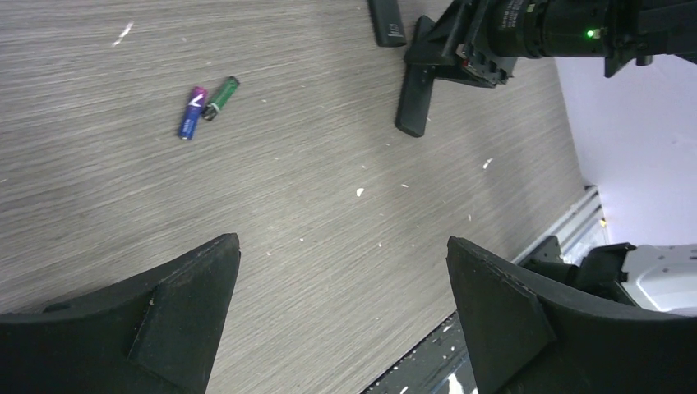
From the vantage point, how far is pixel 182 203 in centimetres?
27.7

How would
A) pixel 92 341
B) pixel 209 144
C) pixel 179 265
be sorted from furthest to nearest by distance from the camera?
pixel 209 144, pixel 179 265, pixel 92 341

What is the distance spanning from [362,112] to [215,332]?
303mm

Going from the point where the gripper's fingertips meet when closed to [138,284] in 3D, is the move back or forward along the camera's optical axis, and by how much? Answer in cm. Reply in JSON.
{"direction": "back", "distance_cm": 6.0}

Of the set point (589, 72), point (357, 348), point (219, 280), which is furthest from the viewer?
point (589, 72)

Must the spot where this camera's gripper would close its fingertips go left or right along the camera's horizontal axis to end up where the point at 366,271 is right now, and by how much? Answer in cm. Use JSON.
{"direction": "right", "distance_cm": 2.3}

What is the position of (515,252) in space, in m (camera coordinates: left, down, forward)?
(-0.254, 0.083, 0.536)

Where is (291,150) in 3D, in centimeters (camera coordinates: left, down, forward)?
(5.4, -4.4, 33.3)

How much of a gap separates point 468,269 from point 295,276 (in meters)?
0.231

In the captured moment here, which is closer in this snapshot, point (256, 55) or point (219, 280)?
point (219, 280)

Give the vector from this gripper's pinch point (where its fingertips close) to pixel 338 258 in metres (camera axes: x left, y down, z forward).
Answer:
(0.007, 0.042, 0.206)

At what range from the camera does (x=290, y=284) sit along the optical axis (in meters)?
0.325

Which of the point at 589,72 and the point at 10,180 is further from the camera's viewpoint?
the point at 589,72

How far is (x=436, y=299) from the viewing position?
43.3 centimetres

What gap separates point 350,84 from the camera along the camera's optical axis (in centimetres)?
37.7

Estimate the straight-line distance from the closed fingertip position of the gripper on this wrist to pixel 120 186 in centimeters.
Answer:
19.4

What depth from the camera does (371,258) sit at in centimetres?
38.0

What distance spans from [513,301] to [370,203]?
29.6 centimetres

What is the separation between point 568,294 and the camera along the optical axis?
0.271 ft

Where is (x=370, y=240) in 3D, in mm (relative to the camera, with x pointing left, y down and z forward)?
(-23, 46, 380)

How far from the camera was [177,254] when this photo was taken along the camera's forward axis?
0.896 feet

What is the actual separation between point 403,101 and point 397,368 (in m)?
0.300

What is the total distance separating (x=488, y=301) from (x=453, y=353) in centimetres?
38.6

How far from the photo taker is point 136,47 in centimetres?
26.5

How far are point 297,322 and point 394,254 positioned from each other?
0.434ft

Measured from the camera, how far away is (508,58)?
366 mm

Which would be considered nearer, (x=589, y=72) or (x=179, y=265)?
(x=179, y=265)
